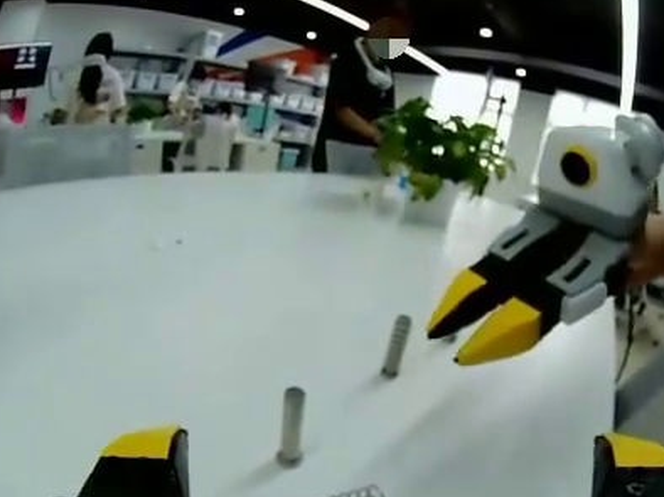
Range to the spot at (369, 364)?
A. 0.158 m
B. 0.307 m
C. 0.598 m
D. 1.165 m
B
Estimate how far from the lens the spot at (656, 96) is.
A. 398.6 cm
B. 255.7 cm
B
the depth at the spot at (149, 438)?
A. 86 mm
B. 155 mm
A
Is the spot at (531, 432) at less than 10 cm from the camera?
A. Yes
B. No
B
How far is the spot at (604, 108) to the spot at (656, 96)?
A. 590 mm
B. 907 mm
B
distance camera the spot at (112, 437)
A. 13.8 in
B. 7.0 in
B
